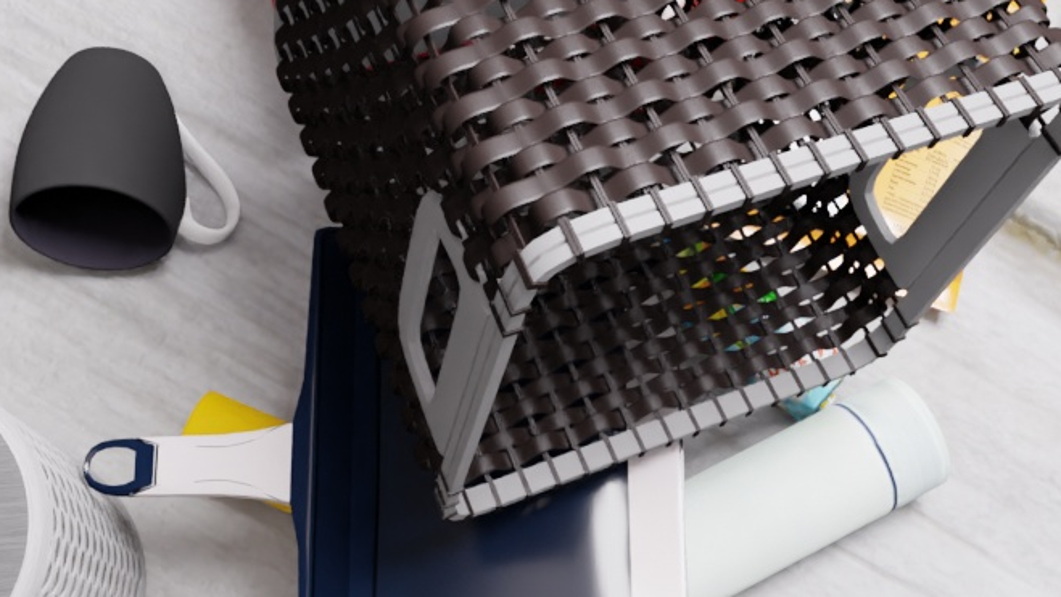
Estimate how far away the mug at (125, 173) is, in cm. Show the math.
Endpoints: (9, 199), (239, 199)
Real size ≈ 12.4 cm
Apparent size = 239 - 9 = 230 px
Focal length ≈ 1480 px
Depth = focal length * real size / apparent size = 1480 * 12.4 / 230 = 79.8 cm
